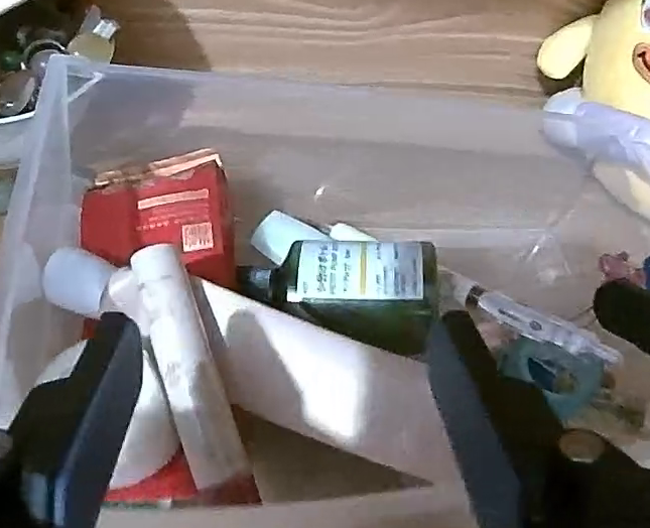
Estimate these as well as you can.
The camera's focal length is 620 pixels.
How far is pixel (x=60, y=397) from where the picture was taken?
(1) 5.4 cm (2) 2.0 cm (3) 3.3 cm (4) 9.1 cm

(4) 9.1 cm

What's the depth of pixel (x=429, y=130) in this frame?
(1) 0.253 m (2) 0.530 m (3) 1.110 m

(1) 0.253 m

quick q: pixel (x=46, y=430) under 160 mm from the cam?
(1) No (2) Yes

(2) Yes

